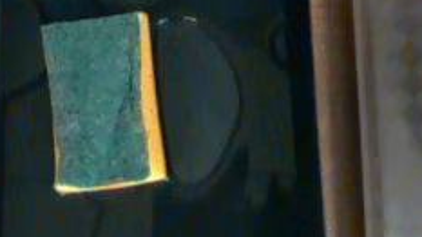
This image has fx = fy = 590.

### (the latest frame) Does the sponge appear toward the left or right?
left

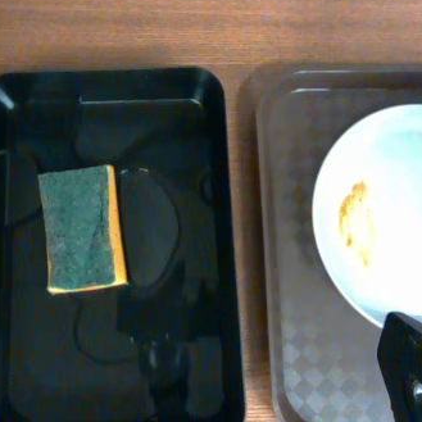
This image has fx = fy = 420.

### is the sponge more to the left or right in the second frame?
left

